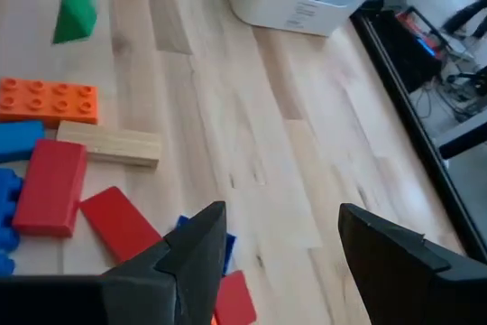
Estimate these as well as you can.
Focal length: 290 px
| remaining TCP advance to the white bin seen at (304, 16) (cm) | 36 |
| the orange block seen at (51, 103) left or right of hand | left |
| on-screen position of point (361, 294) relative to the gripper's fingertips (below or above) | below |
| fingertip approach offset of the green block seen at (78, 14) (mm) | 124 |
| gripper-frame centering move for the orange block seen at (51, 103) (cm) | 17 to the left, then 2 up |
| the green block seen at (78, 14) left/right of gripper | left |
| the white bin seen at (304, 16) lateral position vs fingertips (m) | 0.05 to the right |
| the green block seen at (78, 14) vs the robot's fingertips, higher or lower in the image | higher |
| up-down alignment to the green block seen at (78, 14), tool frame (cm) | 8 up |
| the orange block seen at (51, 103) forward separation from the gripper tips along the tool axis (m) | 0.13 |
